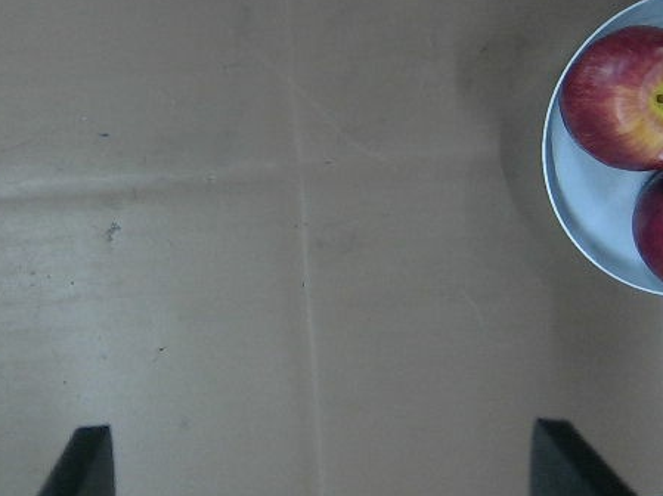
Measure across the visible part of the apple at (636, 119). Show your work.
Physical span ≈ 7.5 cm
Opposite edges: (624, 169), (659, 29)
Span in pixels = sqrt((659 - 624)^2 + (169 - 29)^2) = 144 px
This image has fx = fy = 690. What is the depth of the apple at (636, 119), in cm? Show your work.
Distance from the camera = focal length * physical span / span in pixels = 690 * 7.5 / 144 = 35.9 cm
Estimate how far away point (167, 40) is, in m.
0.42
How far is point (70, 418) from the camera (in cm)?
44.3
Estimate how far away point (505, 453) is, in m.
0.44
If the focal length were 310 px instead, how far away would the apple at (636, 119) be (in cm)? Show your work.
Distance from the camera = focal length * physical span / span in pixels = 310 * 7.5 / 144 = 16.1 cm
